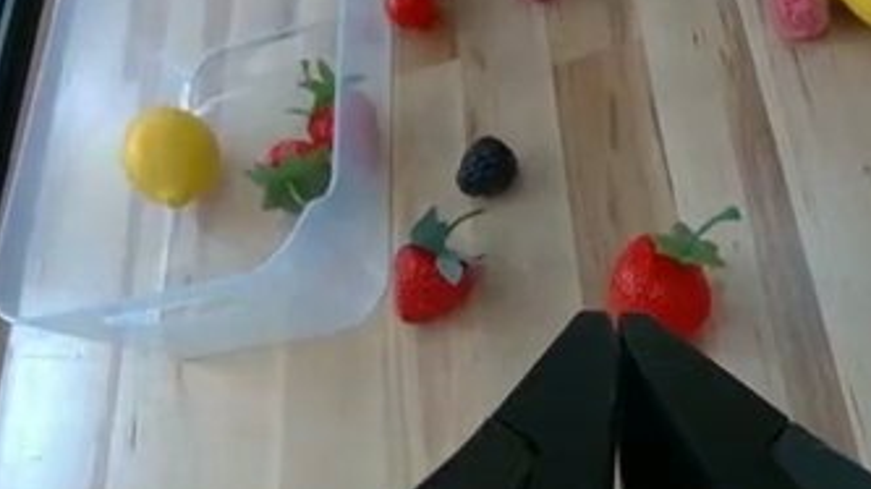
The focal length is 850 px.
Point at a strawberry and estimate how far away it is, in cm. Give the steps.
Position in the image: (657, 288)
Edge pixels: (626, 247), (706, 272)
Size in pixels = √((706 - 626)² + (272 - 247)²) = 84 px
Real size ≈ 3.0 cm
Depth = focal length · real size / size in pixels = 850 · 3.0 / 84 = 30.4 cm
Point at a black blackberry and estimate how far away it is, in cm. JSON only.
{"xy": [487, 171], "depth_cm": 35.0}
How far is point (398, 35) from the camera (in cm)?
41.6
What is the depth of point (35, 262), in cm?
42.1
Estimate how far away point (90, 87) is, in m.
0.467
